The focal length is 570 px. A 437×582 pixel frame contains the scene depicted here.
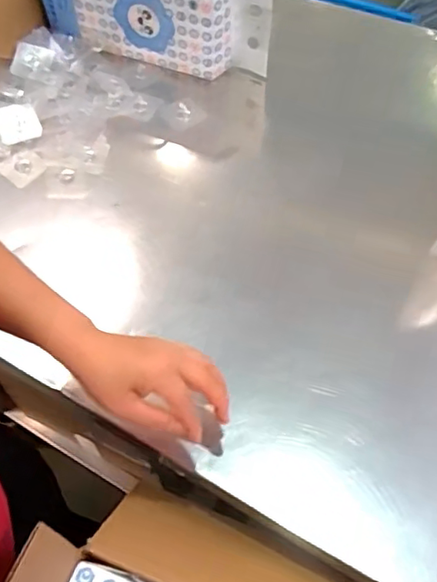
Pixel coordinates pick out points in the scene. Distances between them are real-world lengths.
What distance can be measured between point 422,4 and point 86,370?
5.624 ft

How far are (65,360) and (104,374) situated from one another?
37mm

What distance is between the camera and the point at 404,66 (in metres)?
0.962

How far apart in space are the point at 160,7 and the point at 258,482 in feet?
2.125

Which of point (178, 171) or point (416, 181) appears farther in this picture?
point (416, 181)

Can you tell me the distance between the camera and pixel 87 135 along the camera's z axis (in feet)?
2.599

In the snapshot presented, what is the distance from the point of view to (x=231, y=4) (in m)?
0.779

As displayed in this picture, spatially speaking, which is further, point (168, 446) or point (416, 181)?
point (416, 181)

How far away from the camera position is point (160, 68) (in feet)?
2.885

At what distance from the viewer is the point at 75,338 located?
1.538ft

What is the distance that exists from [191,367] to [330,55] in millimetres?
737

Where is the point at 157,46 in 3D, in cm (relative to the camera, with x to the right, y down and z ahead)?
(-9.4, -37.8, 85.1)

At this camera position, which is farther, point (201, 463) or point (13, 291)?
point (201, 463)

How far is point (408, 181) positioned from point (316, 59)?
0.277m

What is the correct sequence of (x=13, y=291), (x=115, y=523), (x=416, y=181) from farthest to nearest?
(x=416, y=181) → (x=115, y=523) → (x=13, y=291)

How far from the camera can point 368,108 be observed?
1027 mm

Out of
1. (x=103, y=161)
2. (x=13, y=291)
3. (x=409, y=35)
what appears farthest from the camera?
(x=409, y=35)

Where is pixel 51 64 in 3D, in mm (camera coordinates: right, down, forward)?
(-257, -349, 845)

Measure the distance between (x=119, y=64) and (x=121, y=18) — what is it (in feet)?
0.240

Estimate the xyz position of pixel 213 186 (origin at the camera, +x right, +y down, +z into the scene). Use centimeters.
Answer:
(-0.7, -15.0, 80.8)

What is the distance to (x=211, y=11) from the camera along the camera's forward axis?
766 millimetres

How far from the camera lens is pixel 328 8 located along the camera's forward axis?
968 millimetres

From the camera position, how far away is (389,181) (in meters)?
1.053
